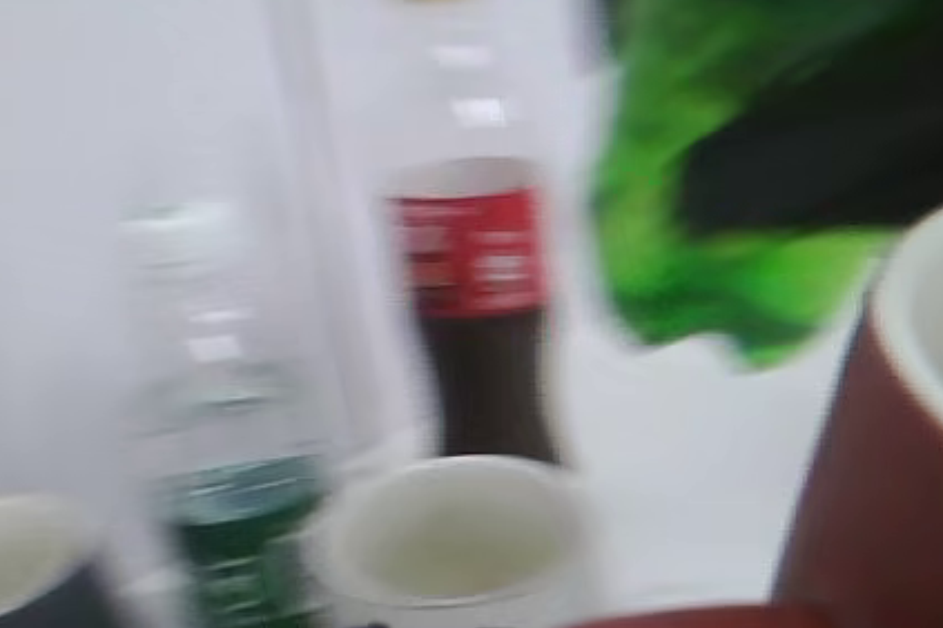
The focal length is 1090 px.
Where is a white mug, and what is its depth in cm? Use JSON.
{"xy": [440, 551], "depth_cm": 35.1}
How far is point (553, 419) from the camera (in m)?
0.441
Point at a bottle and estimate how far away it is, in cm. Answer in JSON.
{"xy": [464, 205], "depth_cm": 38.3}
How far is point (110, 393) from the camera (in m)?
0.461
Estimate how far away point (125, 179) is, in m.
0.447
